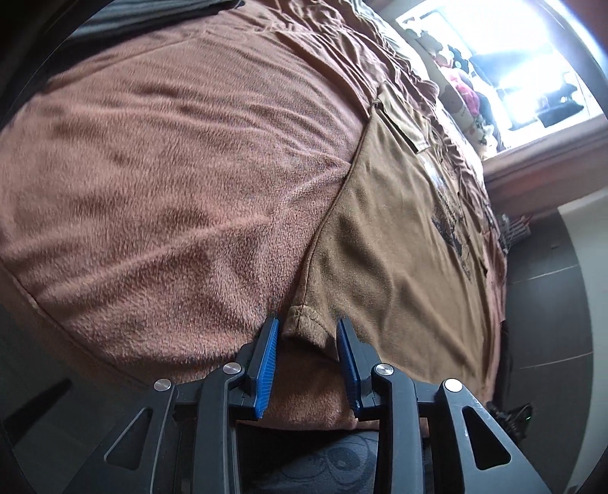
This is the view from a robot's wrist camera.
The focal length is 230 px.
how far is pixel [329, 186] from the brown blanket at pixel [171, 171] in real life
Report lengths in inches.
4.7
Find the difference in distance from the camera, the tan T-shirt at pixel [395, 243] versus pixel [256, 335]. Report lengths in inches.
4.0
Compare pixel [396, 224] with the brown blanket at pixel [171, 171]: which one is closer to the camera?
brown blanket at pixel [171, 171]
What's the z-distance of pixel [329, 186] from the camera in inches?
7.1
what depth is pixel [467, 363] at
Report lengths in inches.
10.7
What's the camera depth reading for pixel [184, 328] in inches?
3.4
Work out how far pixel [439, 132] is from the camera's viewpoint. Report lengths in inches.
21.2
